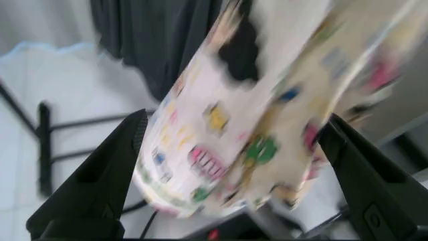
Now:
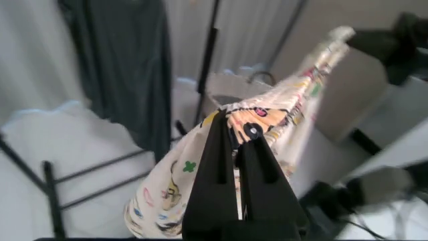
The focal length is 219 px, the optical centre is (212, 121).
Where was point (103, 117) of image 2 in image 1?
[116, 56]
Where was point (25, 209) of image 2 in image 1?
[11, 151]
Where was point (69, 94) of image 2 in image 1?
[82, 36]
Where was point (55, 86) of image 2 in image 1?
[67, 19]
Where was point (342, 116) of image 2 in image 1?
[392, 116]
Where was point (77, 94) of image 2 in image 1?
[91, 37]
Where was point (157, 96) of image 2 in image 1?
[194, 22]
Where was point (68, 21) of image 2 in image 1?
out of view
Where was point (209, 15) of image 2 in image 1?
out of view
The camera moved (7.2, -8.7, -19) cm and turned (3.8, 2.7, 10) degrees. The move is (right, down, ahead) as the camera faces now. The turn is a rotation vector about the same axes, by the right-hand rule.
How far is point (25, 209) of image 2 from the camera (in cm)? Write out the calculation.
Same point in image 1: (11, 151)
Lens distortion: small
With the camera's turn undone = (11, 151) rotated by (-3.8, -2.7, -10) degrees = (-2, 205)
Disparity in x = -2 - 25 = -27 px
Pixels from centre = -2 - 212 = -214 px
Depth = (focal length · move right - pixels from centre · move ahead) / disparity = (219 · 7.2 - (-214) · (-19)) / (-27) = (1576.8 - 4066) / (-27) = -2489.2 / (-27) = 92.2 cm
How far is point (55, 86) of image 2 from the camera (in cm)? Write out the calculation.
Same point in image 1: (67, 19)
Lens distortion: small
With the camera's turn undone = (67, 19) rotated by (-3.8, -2.7, -10) degrees = (41, 60)
Disparity in y = 60 - 86 = -26 px
Pixels from centre = 60 - 121 = -61 px
Depth = (focal length · move down - pixels from centre · move ahead) / disparity = (219 · (-8.7) - (-61) · (-19)) / (-26) = (-1905.3 - 1159) / (-26) = -3064.3 / (-26) = 117.9 cm
